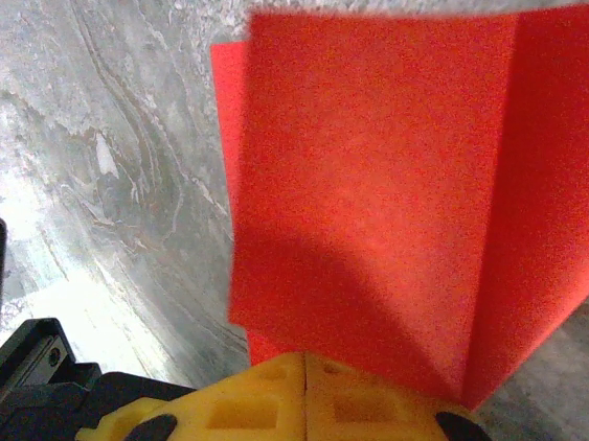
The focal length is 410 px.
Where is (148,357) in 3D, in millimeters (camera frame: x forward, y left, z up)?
(204, 73, -68)

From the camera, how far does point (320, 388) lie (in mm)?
73

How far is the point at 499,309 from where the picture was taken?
0.054 m

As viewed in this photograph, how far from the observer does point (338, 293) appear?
7.2 centimetres

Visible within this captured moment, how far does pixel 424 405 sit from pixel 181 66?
0.092 metres

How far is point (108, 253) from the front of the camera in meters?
0.204

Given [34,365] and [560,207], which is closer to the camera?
[560,207]

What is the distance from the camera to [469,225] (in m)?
0.053

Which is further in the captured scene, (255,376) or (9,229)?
(9,229)

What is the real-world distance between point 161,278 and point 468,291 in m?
0.125

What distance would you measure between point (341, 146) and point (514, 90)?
25 mm

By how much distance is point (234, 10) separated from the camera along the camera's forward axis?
8.1cm

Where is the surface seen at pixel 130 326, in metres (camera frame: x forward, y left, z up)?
(0.213, 0.085, -0.055)

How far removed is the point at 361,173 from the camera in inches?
2.40

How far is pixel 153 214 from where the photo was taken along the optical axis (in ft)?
0.472

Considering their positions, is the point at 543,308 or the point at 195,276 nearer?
the point at 543,308

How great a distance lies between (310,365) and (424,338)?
27 mm
